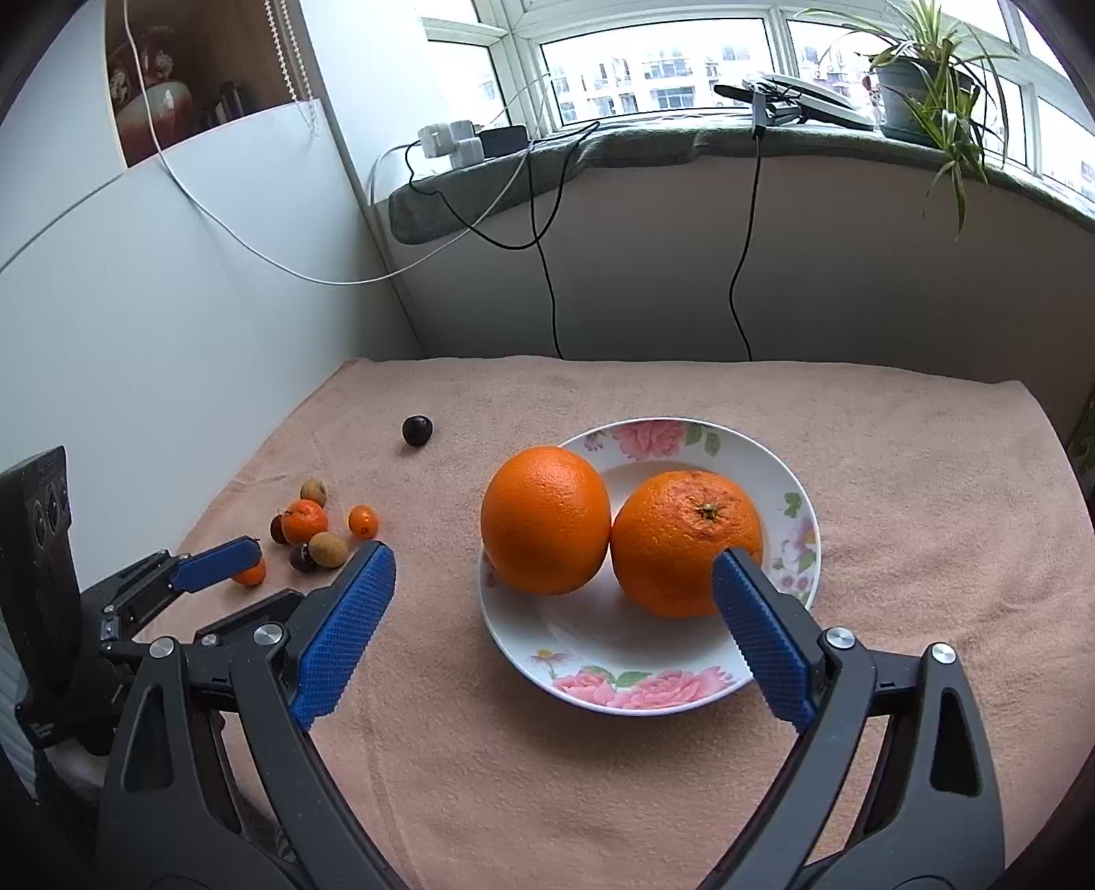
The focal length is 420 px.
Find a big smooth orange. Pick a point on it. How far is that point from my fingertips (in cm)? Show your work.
Where the fingertips would meet: pixel (553, 549), depth ≈ 12.9 cm
Big smooth orange: pixel (545, 517), depth ≈ 18.1 cm
Forward = object depth - fingertip depth = 18.1 - 12.9 = 5.2 cm
Right of the fingertips ≈ -0.3 cm
Down from the fingertips ≈ 0.0 cm
Total distance = √(forward² + right² + down²) = √(5.2² + (-0.3)² + 0.0²) = 5.2 cm
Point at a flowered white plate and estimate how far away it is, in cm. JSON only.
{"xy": [590, 647], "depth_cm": 18.6}
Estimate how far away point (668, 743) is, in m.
0.15
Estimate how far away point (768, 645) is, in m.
0.07
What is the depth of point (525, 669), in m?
0.17
